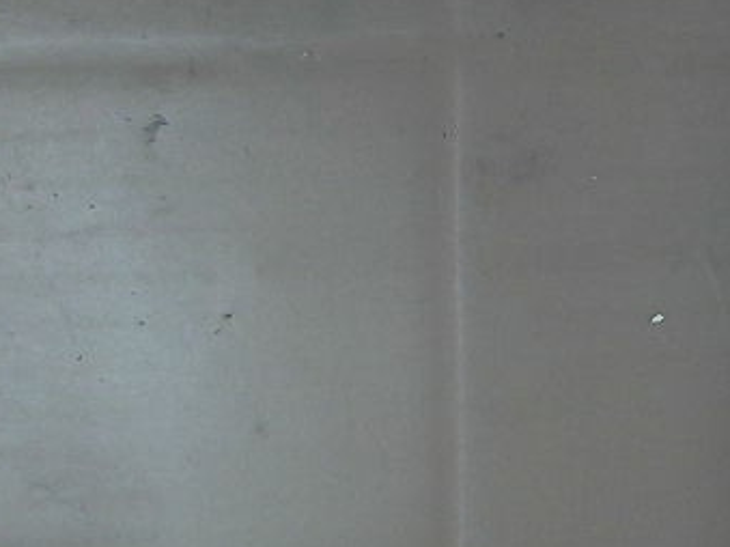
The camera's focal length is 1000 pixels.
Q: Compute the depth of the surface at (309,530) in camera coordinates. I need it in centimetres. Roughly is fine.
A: About 44 centimetres.
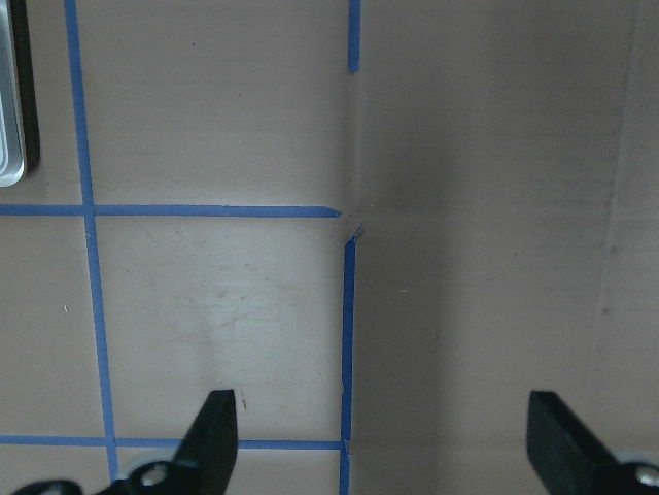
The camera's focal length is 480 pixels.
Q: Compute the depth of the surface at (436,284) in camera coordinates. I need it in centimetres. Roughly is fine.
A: About 46 centimetres.
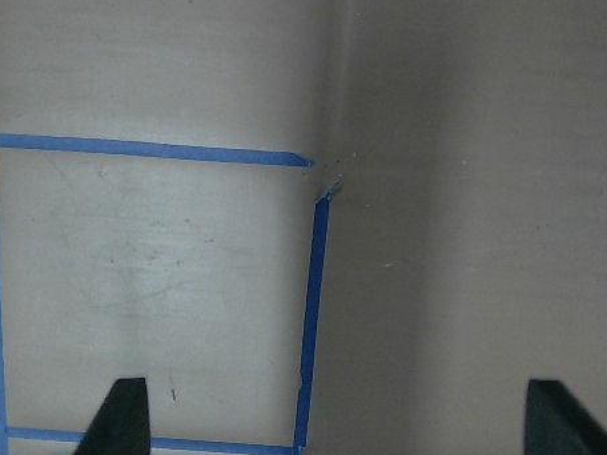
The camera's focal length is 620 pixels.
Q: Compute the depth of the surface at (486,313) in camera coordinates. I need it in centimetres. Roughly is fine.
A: About 48 centimetres.
